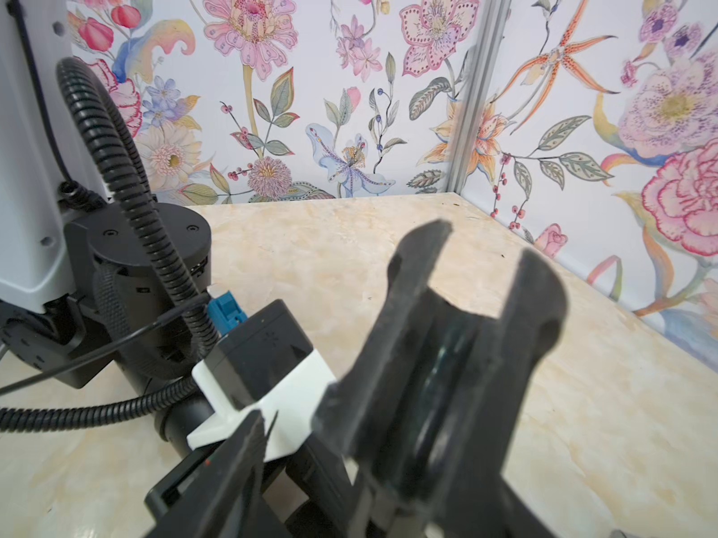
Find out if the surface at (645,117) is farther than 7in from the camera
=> Yes
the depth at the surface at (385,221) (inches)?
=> About 22.3in.
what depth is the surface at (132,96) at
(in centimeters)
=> It's about 47.9cm away.
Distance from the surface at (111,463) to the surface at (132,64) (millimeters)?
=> Somewhere around 532mm.
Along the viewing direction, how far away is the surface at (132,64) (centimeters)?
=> Close to 45.8cm.
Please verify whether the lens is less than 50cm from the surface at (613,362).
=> Yes
